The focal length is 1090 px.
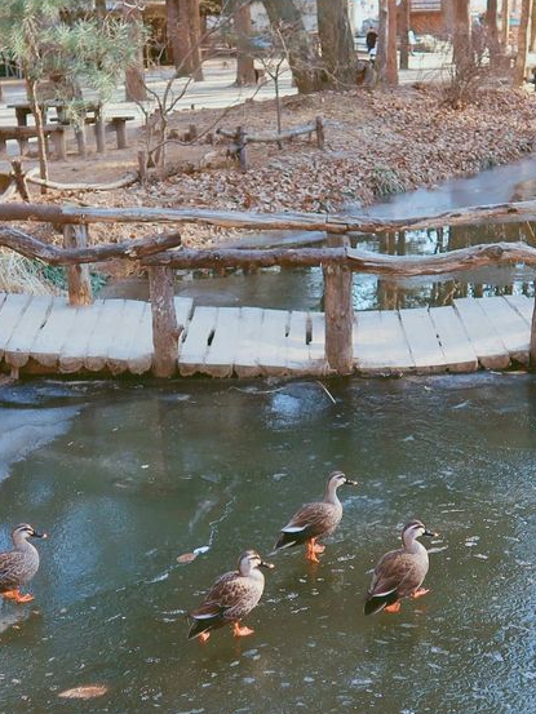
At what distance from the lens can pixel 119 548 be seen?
6.17 metres

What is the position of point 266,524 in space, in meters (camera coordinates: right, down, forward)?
(-0.01, 1.00, 6.40)

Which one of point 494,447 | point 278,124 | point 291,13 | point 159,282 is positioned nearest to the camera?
point 494,447

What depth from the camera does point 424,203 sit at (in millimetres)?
17084

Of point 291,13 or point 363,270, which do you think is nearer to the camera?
point 363,270

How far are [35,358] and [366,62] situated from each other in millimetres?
19033

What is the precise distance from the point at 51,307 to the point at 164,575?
4.53 m

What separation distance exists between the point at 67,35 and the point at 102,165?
3.14 m

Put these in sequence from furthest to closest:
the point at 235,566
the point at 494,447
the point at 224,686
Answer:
the point at 494,447
the point at 235,566
the point at 224,686

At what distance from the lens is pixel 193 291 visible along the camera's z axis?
12335mm

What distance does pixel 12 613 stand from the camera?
5.53m

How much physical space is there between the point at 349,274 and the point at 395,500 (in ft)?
8.33

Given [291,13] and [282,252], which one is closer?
[282,252]

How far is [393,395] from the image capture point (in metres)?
8.51

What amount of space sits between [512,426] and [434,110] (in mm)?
17207

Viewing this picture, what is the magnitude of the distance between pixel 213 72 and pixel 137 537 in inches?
1402

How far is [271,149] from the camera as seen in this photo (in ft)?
61.1

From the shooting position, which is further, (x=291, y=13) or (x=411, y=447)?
(x=291, y=13)

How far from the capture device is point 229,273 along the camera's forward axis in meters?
13.3

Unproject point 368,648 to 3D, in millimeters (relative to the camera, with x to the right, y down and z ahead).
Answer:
(485, 1402, 5148)

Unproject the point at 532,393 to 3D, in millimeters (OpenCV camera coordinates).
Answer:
(2058, 282, 8468)

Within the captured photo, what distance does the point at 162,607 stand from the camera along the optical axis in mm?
5518

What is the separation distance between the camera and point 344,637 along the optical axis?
525 centimetres
